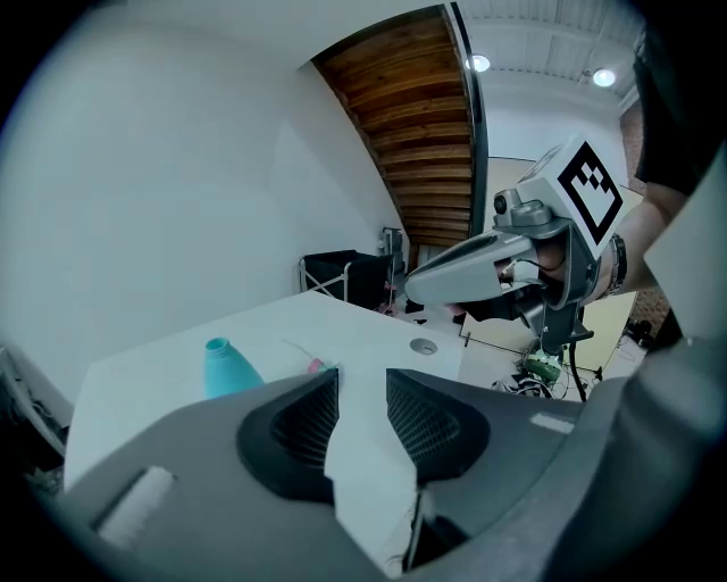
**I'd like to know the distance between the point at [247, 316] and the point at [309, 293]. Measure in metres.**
0.260 metres.

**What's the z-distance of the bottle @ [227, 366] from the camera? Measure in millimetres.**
134 millimetres.

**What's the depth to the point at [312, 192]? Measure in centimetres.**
135.2 centimetres.

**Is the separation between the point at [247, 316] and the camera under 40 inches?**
Yes.

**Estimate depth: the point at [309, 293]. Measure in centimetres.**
67.6 centimetres.

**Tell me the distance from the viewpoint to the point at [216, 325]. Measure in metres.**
0.397 metres.

